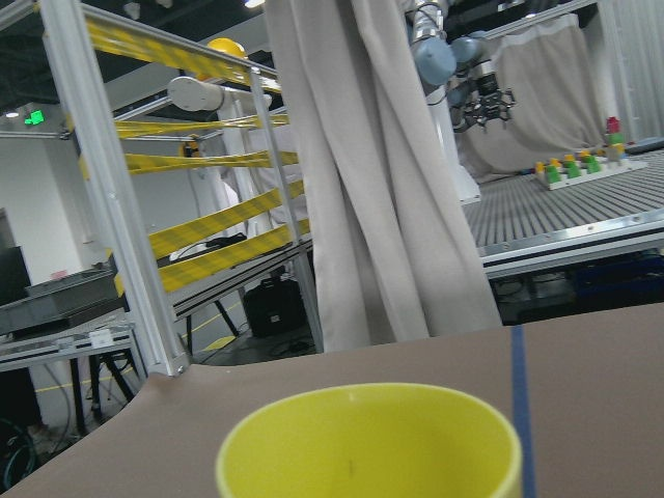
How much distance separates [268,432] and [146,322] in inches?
18.19

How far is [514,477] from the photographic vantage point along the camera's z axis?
11.1cm

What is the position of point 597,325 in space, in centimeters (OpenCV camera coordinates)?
(22.3, 6.2, 40.6)

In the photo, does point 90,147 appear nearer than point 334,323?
Yes

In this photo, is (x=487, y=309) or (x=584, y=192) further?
(x=584, y=192)

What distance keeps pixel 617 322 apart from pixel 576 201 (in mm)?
1039

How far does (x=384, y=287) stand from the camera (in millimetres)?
993

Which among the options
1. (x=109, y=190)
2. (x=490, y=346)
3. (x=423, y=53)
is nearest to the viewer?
(x=490, y=346)

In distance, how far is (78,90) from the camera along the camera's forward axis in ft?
1.774

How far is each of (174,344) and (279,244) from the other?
1.697 meters

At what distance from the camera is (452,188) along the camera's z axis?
0.954 metres

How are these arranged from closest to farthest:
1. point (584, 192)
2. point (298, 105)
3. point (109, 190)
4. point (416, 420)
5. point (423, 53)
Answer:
point (416, 420) → point (109, 190) → point (298, 105) → point (423, 53) → point (584, 192)

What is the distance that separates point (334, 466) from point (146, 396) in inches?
17.75

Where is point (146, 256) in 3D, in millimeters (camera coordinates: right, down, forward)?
(-217, 6, 566)

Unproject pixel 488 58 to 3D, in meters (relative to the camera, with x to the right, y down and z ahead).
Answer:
(0.536, -0.666, 1.662)

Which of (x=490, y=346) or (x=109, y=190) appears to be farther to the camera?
(x=109, y=190)

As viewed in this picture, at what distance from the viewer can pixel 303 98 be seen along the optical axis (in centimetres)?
100.6

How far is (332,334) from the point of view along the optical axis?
1058 millimetres

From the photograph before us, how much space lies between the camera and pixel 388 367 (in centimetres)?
43.5

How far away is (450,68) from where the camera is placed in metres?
1.288

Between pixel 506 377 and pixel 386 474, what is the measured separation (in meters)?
0.239

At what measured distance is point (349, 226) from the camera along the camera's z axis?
1035mm

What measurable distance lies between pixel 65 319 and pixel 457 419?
1642 mm
